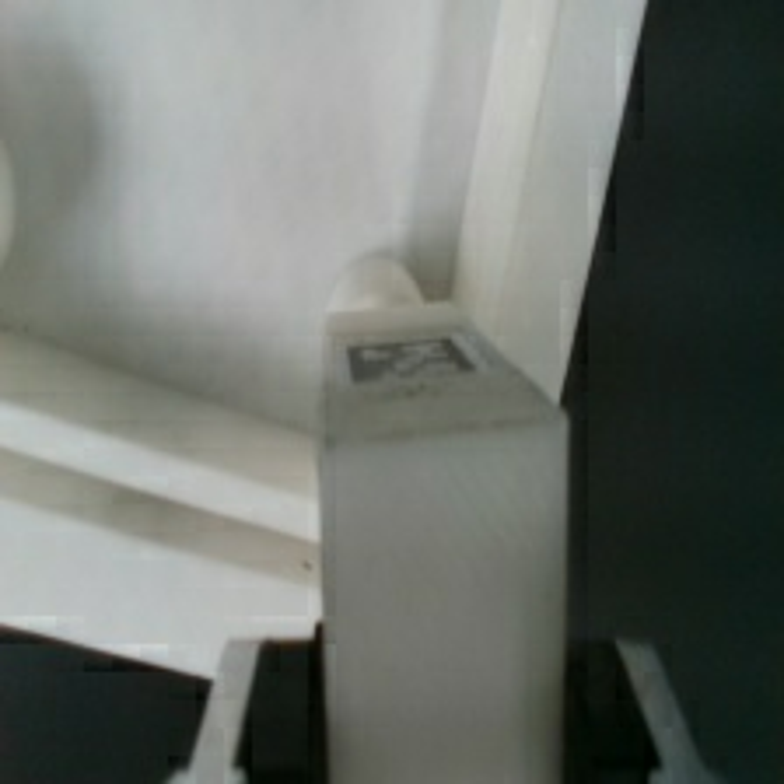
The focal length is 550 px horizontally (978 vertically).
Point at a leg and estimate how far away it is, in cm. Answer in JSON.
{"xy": [439, 526], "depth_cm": 6.6}
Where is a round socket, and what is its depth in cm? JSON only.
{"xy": [379, 274], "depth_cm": 15.4}
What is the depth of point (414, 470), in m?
0.064
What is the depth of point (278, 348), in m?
0.160
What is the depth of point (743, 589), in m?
0.201
